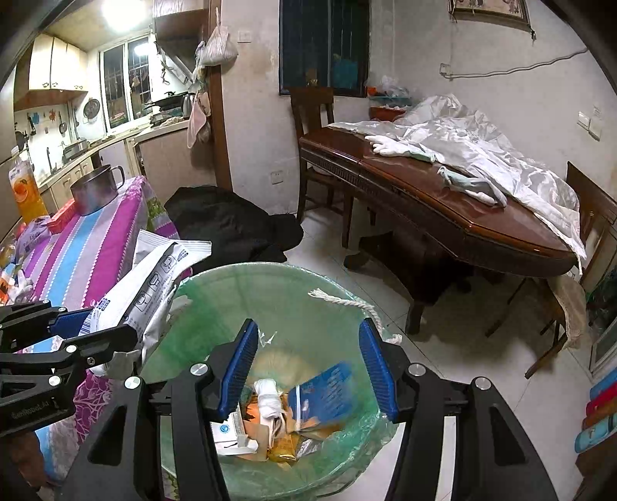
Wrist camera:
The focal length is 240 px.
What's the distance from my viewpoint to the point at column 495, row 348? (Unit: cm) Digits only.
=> 88.4
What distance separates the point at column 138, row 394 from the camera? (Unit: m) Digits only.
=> 0.056
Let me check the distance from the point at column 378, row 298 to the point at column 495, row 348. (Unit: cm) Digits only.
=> 71.9
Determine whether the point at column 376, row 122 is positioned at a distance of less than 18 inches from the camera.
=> No
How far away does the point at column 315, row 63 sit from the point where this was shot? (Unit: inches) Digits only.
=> 47.5
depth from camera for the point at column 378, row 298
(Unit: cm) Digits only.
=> 117.3
